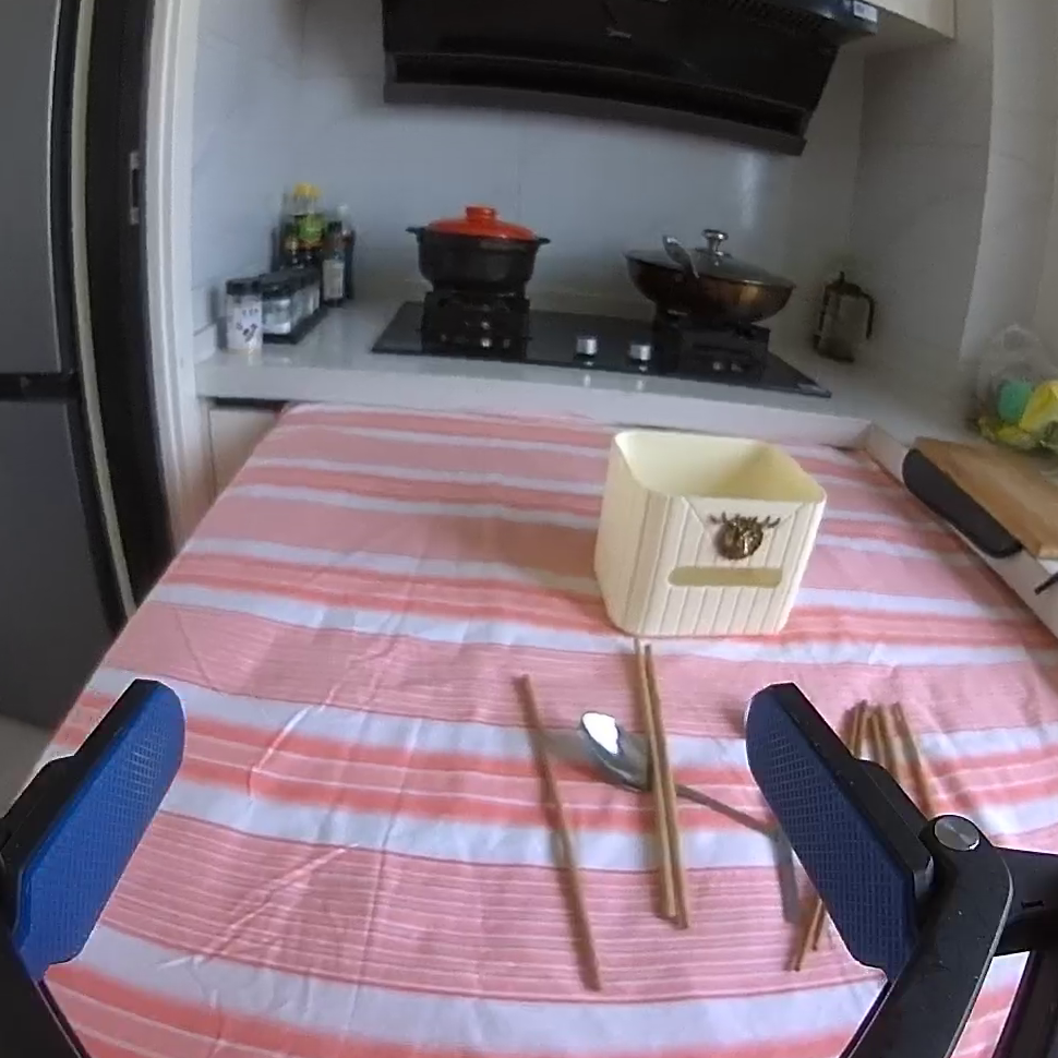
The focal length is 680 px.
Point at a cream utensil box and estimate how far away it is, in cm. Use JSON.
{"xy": [706, 519], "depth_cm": 46.8}
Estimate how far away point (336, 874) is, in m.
0.309
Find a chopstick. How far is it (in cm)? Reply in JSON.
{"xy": [530, 707], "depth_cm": 43.8}
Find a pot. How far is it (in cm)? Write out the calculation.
Position in the image: (476, 249)
Edges: (418, 245), (536, 252)
Size in pixels = sqrt((536 - 418)^2 + (252 - 245)^2) = 118 px
Real size: about 20.2 cm
Depth = focal length * real size / size in pixels = 680 * 20.2 / 118 = 116.4 cm
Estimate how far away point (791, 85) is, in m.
1.054
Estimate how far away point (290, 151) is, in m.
1.262
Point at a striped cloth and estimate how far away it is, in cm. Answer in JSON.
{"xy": [324, 983], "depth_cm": 24.9}
